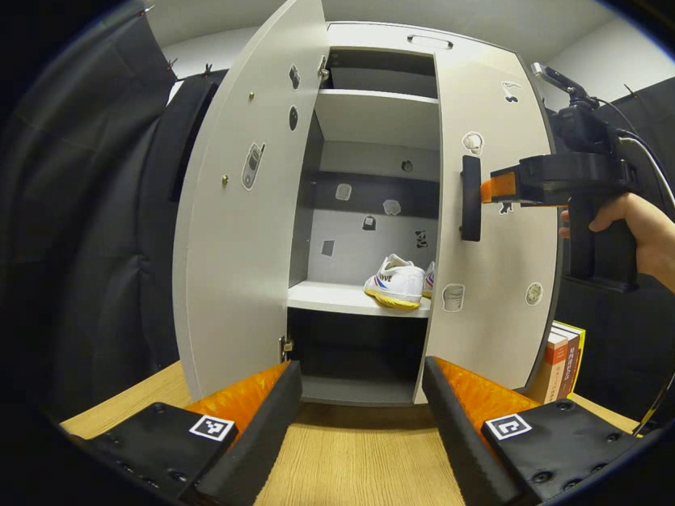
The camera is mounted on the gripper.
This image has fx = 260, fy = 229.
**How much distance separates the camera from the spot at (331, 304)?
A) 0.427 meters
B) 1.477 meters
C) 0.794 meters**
A

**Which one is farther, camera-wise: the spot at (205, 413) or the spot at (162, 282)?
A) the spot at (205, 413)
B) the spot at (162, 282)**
B

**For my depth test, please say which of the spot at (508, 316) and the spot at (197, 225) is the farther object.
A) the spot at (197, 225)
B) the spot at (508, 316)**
B

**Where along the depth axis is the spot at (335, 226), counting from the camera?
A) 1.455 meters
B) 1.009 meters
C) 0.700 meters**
C

